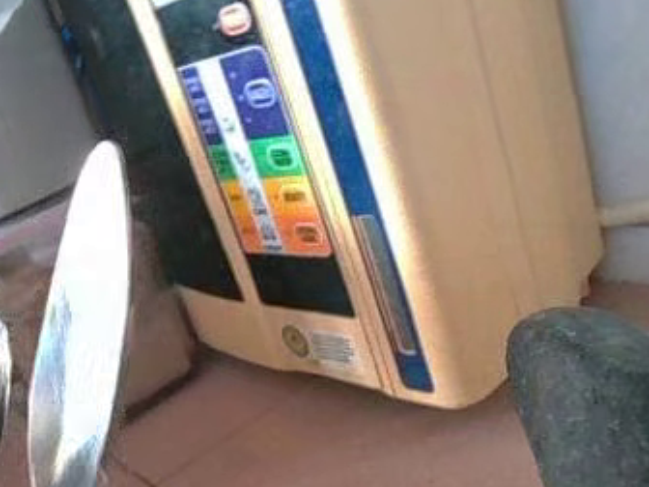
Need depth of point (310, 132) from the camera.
About 32.8 cm
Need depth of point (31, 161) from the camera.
About 44.9 cm
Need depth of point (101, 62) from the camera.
About 43.1 cm
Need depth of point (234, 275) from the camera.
About 41.9 cm
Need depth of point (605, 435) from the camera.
About 8.1 cm
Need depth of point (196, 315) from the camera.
About 48.1 cm
